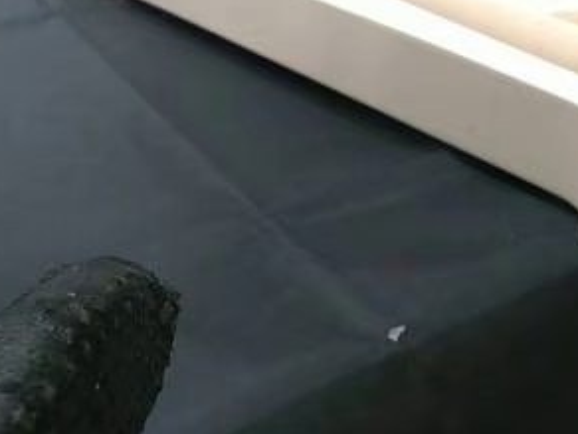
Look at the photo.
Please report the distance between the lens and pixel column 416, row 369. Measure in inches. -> 7.7 inches
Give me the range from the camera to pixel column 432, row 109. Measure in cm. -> 28.3 centimeters
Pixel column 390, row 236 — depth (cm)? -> 23.5 centimeters
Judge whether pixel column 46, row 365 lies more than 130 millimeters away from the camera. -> no
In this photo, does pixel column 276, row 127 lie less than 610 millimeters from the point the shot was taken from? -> yes
